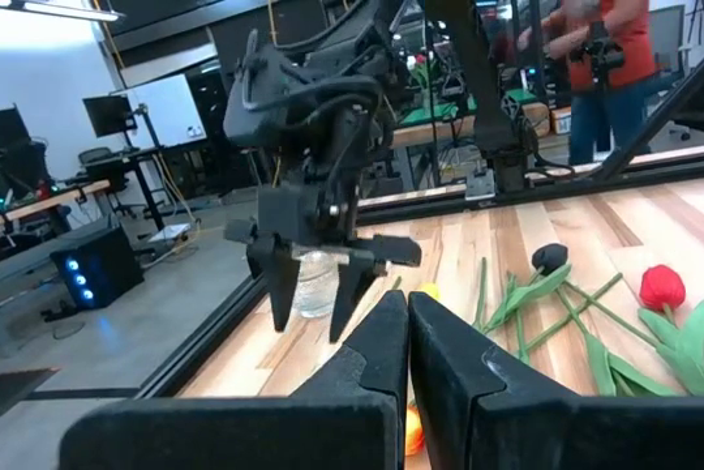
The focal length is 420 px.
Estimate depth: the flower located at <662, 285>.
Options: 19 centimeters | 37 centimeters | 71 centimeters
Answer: 37 centimeters
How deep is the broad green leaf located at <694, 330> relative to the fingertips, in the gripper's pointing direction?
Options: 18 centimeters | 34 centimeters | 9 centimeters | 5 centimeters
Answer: 18 centimeters
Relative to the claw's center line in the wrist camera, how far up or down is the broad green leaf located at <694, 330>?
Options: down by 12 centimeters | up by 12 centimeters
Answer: down by 12 centimeters
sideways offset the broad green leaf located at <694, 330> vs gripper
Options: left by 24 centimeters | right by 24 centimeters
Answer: right by 24 centimeters
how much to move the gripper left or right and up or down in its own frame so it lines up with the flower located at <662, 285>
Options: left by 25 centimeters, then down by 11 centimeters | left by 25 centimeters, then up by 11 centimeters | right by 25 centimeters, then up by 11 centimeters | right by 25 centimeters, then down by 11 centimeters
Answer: right by 25 centimeters, then down by 11 centimeters
